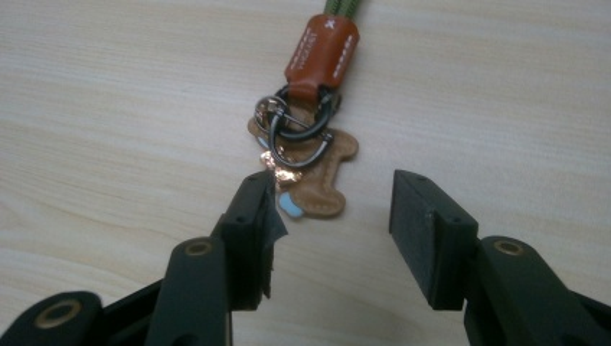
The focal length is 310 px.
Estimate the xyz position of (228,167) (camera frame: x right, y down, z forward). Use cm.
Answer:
(-3.5, -0.2, 14.4)

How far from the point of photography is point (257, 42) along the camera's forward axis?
0.511 feet

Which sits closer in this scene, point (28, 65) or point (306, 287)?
point (306, 287)

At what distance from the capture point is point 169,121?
0.15m

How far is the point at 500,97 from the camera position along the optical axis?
0.446 ft

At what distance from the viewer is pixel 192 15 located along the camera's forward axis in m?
0.16

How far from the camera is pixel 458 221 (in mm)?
69

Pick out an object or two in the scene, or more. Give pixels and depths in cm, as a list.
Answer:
- orange-brown tag (322, 48): 13.2 cm
- tan leather charm (317, 173): 13.4 cm

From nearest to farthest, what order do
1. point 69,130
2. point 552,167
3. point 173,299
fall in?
point 173,299, point 552,167, point 69,130

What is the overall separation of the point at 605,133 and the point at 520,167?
1.46 inches

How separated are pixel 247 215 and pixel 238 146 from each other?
0.253 ft

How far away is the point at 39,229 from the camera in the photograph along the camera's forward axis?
14.8 centimetres

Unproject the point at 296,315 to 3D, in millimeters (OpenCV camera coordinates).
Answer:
(-4, 58, 127)

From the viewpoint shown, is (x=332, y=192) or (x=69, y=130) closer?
(x=332, y=192)

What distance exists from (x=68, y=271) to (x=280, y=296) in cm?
9.9

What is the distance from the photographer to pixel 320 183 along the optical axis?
133mm

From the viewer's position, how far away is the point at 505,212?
126 mm

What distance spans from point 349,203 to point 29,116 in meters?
0.17
